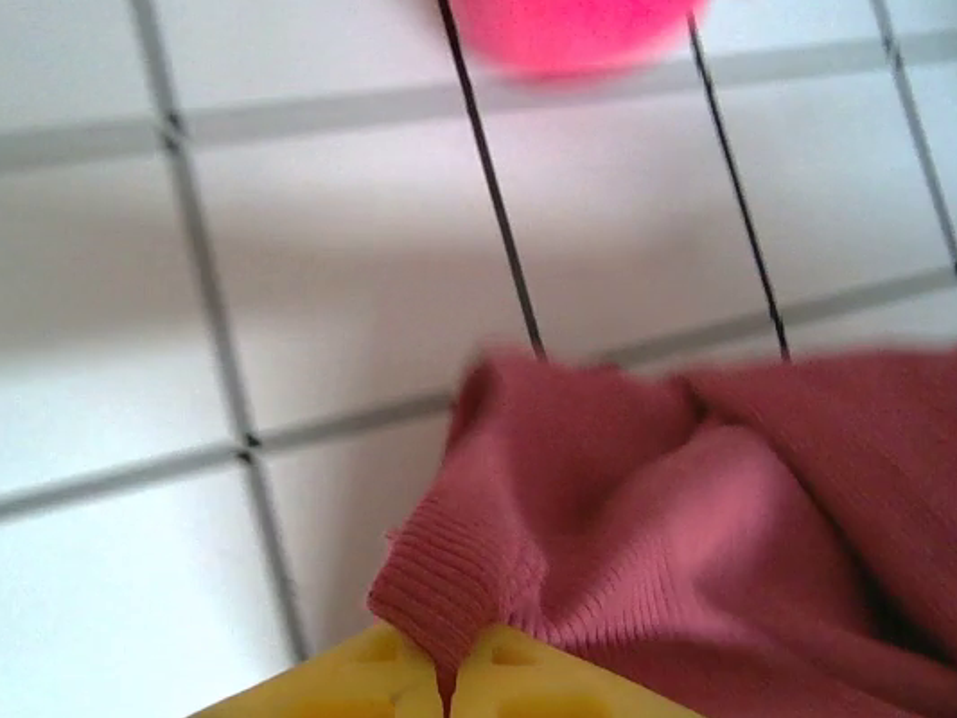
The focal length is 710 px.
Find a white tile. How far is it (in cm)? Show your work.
Position in the image: (38, 350)
Opposite edges: (1, 177), (56, 477)
Span in pixels = √((56 - 1)² + (477 - 177)²) = 305 px
Physical span ≈ 8.8 cm
Depth = focal length × physical span / span in pixels = 710 × 8.8 / 305 = 20.5 cm
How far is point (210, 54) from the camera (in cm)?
22.3
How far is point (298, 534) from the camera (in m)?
0.212
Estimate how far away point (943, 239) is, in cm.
29.6
